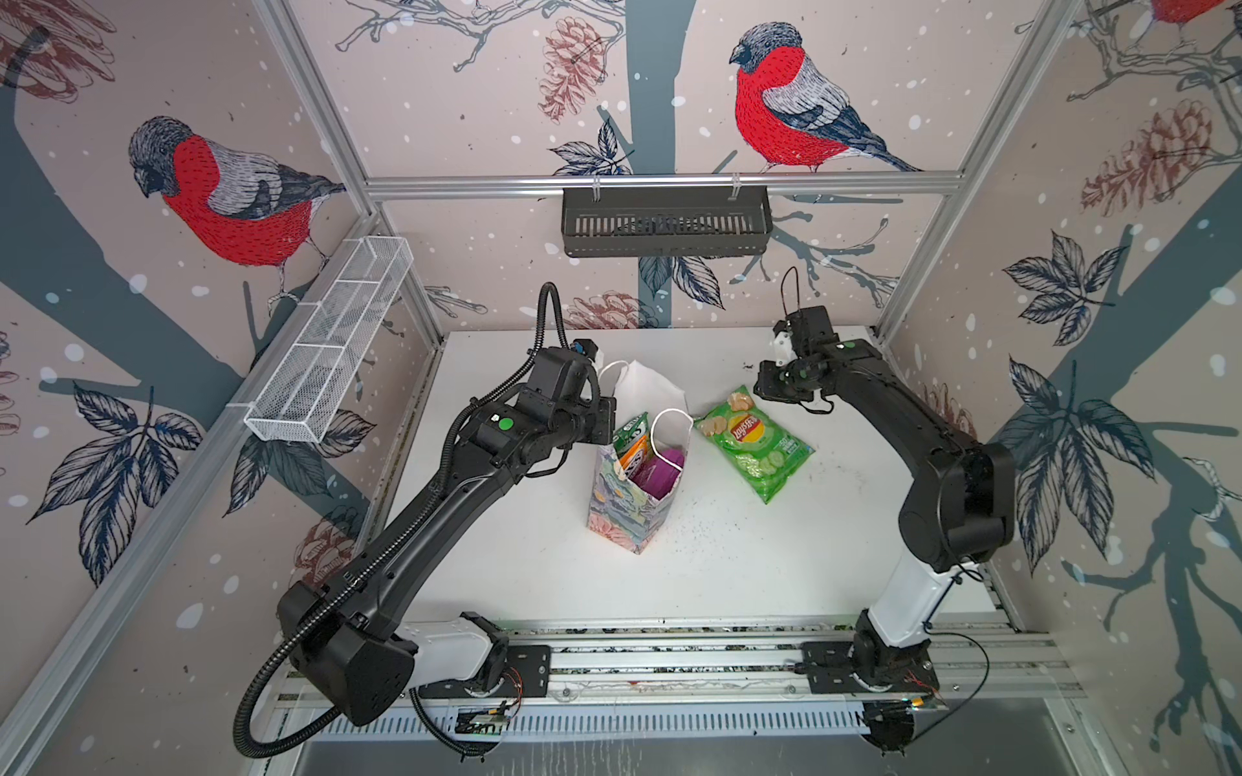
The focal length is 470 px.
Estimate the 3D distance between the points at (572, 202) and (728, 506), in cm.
68.6
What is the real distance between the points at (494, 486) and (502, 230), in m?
0.73
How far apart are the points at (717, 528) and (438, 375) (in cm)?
75.2
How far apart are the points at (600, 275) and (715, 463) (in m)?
0.53
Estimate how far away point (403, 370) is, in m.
1.17
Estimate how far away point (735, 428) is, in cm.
97.1
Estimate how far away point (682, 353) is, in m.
1.25
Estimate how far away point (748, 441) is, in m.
0.96
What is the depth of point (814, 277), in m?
1.16
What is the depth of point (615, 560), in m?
0.87
